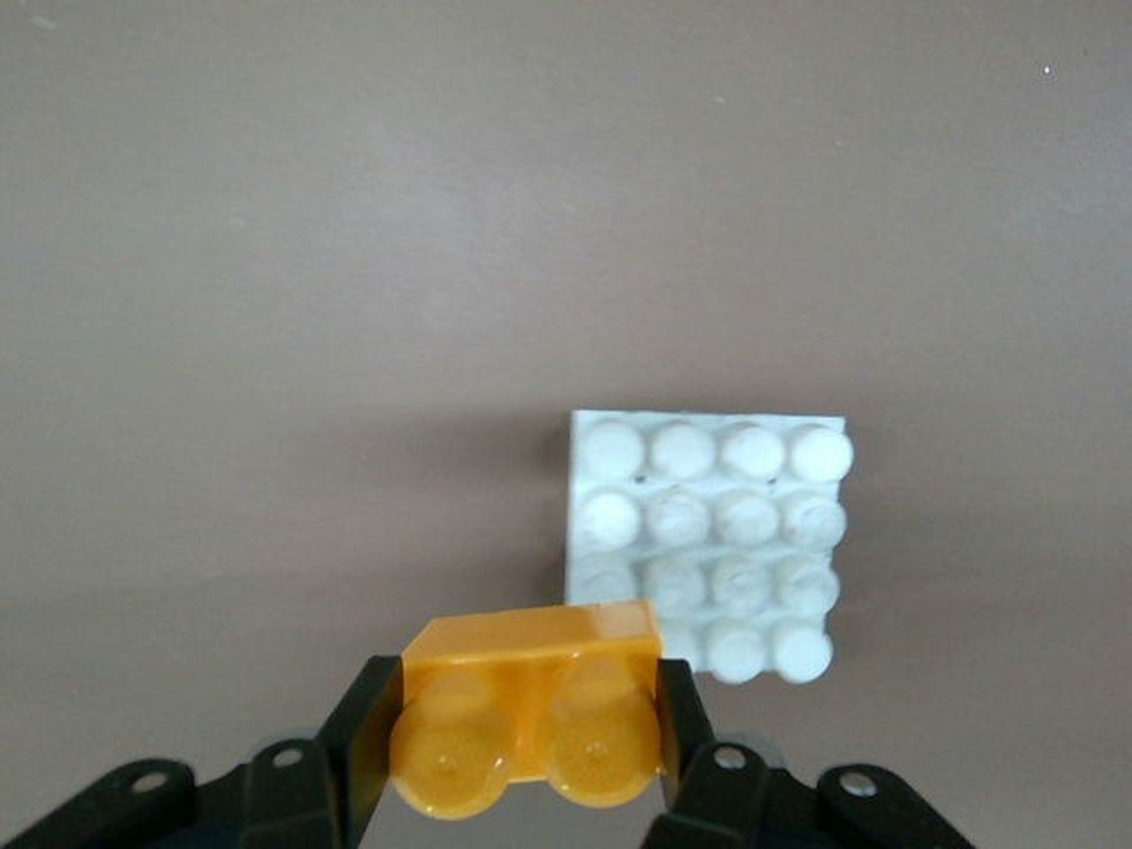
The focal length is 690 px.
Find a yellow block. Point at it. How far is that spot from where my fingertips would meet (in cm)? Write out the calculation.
Where the fingertips would meet: pixel (528, 691), depth: about 16.4 cm
Yellow block: pixel (536, 694), depth: about 15.2 cm
Ahead = object depth - fingertip depth = 15.2 - 16.4 = -1.2 cm
Right of the fingertips: about 0.3 cm
Down from the fingertips: about -0.4 cm
Straight-line distance = sqrt(ahead^2 + right^2 + down^2) = sqrt((-1.2)^2 + 0.3^2 + (-0.4)^2) = 1.3 cm
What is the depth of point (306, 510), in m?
0.314
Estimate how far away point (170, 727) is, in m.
0.326
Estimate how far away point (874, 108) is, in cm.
30.3
